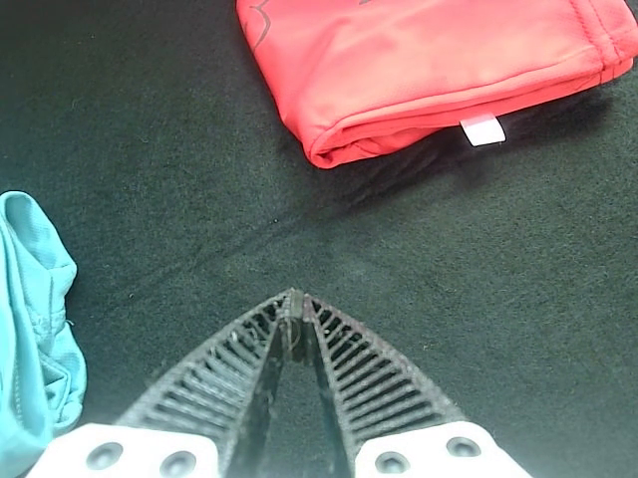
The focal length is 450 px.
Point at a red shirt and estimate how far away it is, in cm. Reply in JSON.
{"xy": [419, 70], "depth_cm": 18.6}
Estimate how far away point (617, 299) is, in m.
0.180
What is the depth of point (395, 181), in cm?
21.1
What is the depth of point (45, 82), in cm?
26.9
